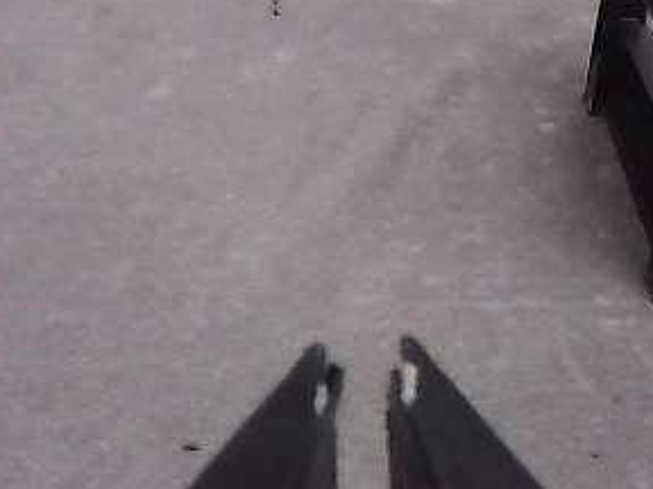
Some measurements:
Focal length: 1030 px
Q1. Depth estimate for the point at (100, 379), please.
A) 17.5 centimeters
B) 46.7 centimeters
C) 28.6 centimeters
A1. C

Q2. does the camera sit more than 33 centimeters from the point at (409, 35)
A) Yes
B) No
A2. A

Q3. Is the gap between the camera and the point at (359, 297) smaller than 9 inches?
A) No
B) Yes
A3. A

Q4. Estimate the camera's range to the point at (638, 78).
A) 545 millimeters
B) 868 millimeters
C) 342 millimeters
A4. C

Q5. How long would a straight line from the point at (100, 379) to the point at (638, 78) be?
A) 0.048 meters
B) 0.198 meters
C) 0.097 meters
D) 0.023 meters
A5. B

